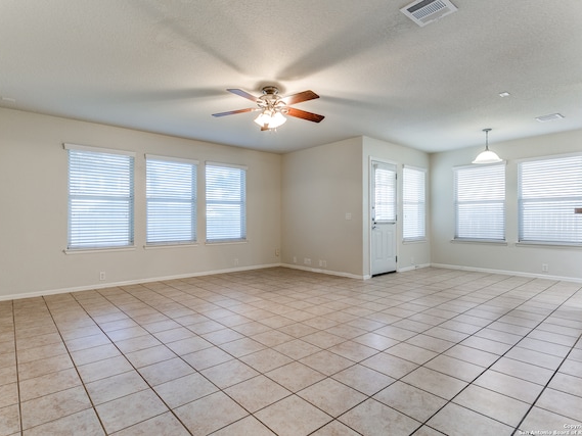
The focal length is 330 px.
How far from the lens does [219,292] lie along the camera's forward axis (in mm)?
4916

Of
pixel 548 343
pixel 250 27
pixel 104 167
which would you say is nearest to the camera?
pixel 250 27

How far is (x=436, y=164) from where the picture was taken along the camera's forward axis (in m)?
7.60

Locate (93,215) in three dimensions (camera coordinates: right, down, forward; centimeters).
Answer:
(-310, -3, 502)

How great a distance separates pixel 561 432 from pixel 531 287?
4371mm

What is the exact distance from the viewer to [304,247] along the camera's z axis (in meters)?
7.05

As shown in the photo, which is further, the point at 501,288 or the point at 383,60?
the point at 501,288

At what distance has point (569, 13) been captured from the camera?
2.44m

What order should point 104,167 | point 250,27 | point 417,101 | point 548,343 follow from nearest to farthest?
point 250,27, point 548,343, point 417,101, point 104,167

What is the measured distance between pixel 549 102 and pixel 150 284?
6303 millimetres

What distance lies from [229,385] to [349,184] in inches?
182

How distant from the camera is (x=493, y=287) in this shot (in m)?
5.43

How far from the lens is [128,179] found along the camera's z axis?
17.5 feet

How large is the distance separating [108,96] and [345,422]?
418 centimetres

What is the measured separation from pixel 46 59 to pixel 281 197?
5.15 meters

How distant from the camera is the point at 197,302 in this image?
432cm

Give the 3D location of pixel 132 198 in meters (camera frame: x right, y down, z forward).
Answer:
(-2.65, -0.33, 5.38)

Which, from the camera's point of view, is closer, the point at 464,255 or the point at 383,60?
the point at 383,60

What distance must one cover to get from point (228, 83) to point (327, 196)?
3524 millimetres

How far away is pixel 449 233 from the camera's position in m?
7.37

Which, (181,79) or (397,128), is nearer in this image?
(181,79)

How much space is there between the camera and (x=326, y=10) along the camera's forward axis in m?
2.34

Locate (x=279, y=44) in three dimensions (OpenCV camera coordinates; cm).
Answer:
(-10, -147, 276)
